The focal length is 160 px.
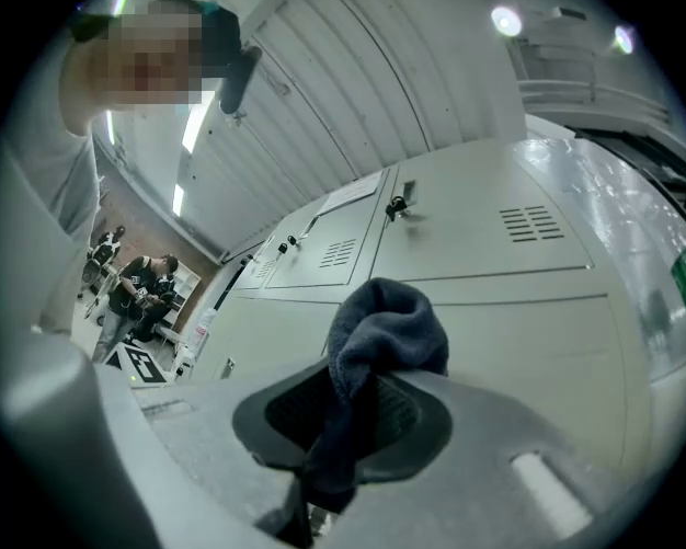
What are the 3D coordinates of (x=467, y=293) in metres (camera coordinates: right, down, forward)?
(0.121, 0.018, 0.137)

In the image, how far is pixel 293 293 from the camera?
1.015ft

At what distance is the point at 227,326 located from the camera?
40.5cm

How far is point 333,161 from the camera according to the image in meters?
1.51

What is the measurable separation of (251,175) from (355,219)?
2.39 meters

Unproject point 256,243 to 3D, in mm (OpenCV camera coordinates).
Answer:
(-1683, -598, 3007)

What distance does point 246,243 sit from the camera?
3.46 meters

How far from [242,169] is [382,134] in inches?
74.43

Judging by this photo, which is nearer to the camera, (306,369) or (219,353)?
(306,369)

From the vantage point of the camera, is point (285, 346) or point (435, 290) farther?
point (285, 346)

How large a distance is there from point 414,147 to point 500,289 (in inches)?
63.02

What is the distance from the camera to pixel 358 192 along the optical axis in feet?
1.48

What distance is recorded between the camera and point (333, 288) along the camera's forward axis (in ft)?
0.83

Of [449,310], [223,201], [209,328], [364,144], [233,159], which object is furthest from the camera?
[223,201]

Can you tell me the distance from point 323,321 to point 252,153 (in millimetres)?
2374

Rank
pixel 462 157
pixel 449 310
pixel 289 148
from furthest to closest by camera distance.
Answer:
1. pixel 289 148
2. pixel 462 157
3. pixel 449 310

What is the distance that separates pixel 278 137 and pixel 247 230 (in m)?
2.20

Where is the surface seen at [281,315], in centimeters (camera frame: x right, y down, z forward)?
(-11.2, 7.4, 28.6)

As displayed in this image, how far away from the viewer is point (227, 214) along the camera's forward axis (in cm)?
282.4

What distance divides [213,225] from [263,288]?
4298 mm

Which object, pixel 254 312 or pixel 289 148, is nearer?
pixel 254 312

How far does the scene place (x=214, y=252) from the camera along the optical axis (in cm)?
395.4

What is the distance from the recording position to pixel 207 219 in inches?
125.12
